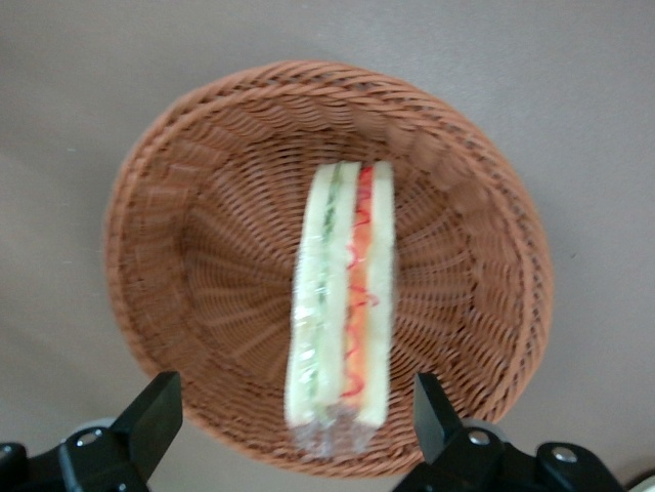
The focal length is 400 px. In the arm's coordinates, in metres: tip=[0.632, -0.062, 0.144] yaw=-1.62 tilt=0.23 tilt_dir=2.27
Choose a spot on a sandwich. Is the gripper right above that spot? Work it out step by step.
Sandwich: pixel (344, 308)
Where the gripper would land: (318, 331)
Error right in the image: about 0.012 m
Error up in the image: about 0.009 m
Image right, in the arm's axes = (cos(yaw), sin(yaw)) = (cos(-1.62), sin(-1.62)) = (-0.049, -0.999)
Image up, in the arm's axes = (-sin(yaw), cos(yaw)) = (0.999, -0.049)
Move = error right * image right + error up * image up = 0.012 * (-0.049, -0.999) + 0.009 * (0.999, -0.049) = (0.008, -0.012) m
Target = tip + move = (0.632, -0.062) + (0.008, -0.012) = (0.640, -0.074) m
Distance to move = sqrt(0.008^2 + (-0.012)^2) = 0.014 m
Lined up (within 0.02 m)? 0.014 < 0.02, so yes
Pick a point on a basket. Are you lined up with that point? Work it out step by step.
Basket: pixel (155, 267)
Where the gripper would land: (318, 331)
Error right in the image: about -0.140 m
Error up in the image: about -0.002 m
Image right, in the arm's axes = (cos(yaw), sin(yaw)) = (cos(-1.62), sin(-1.62)) = (-0.049, -0.999)
Image up, in the arm's axes = (-sin(yaw), cos(yaw)) = (0.999, -0.049)
Move = error right * image right + error up * image up = -0.140 * (-0.049, -0.999) + (-0.002) * (0.999, -0.049) = (0.005, 0.140) m
Target = tip + move = (0.632, -0.062) + (0.005, 0.140) = (0.637, 0.078) m
Distance to move = sqrt(0.005^2 + 0.140^2) = 0.140 m
Lined up (within 0.02 m)? 0.140 >= 0.02, so no
